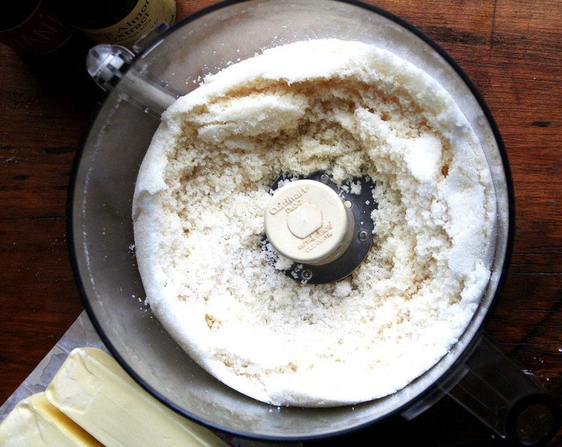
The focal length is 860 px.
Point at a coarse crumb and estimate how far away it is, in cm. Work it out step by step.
Position in the image: (304, 140)
Edge pixels: (265, 399), (366, 45)
Apparent span = sqrt((366 - 265)**2 + (399 - 45)**2) = 368 px
Physical span ~ 19.2 cm
Depth = focal length * physical span / apparent span = 860 * 19.2 / 368 = 44.9 cm
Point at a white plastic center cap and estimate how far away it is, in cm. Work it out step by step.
Position in the image: (308, 222)
Edge pixels: (270, 200), (347, 246)
Apparent span = sqrt((347 - 270)**2 + (246 - 200)**2) = 90 px
Physical span ~ 4.6 cm
Depth = focal length * physical span / apparent span = 860 * 4.6 / 90 = 44.0 cm
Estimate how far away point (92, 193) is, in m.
0.444
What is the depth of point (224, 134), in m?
0.455
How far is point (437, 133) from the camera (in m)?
0.430
